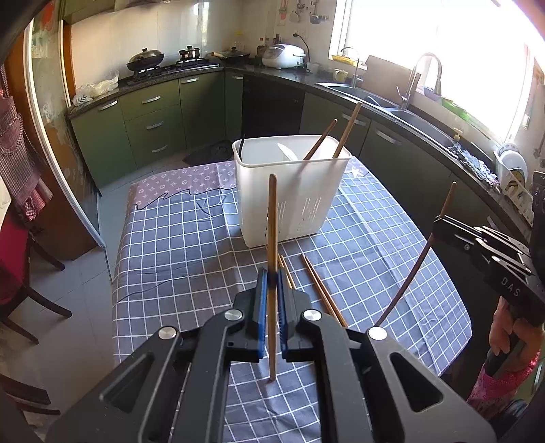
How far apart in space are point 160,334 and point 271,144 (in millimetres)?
250

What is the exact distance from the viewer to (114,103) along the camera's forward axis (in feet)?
3.184

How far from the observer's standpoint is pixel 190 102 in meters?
1.391

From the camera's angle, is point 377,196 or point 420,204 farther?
point 420,204

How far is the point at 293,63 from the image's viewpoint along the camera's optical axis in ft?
4.129

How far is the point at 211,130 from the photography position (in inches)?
67.82

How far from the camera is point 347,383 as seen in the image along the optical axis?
0.046 m

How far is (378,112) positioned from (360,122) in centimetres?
9.8

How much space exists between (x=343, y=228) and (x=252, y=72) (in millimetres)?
1305

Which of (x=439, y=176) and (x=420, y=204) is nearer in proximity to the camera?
(x=439, y=176)

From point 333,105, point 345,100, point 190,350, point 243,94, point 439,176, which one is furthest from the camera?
point 243,94

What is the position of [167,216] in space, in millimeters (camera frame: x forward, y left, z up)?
(363, 195, 13)

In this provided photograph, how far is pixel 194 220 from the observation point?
1.186 feet

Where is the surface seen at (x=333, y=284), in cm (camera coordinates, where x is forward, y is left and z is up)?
(30.0, -9.6, -9.3)

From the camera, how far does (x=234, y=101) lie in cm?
147.4

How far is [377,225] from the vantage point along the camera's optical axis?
38.9 centimetres

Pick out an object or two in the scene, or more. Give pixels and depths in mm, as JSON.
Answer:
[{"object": "checked tablecloth", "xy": [177, 245], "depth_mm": 323}, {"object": "light wooden chopstick", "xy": [272, 218], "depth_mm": 127}]

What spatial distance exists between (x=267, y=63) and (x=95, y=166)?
1547 millimetres
